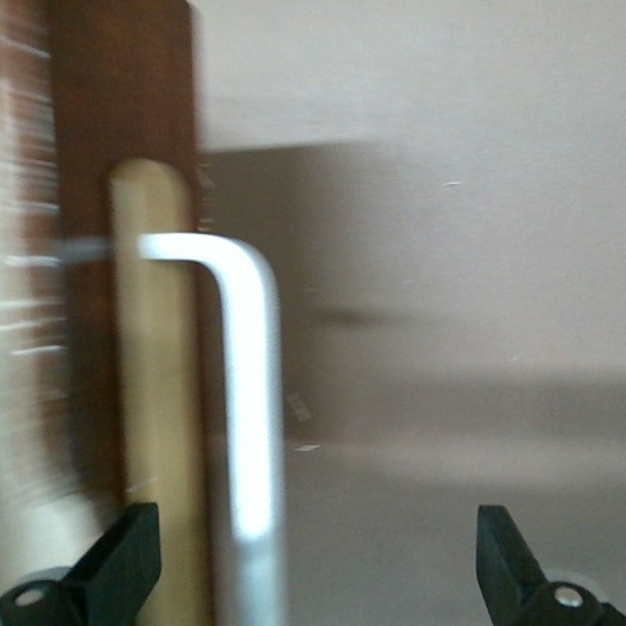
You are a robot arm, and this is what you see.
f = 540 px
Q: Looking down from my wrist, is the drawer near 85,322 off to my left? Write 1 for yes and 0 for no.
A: 1
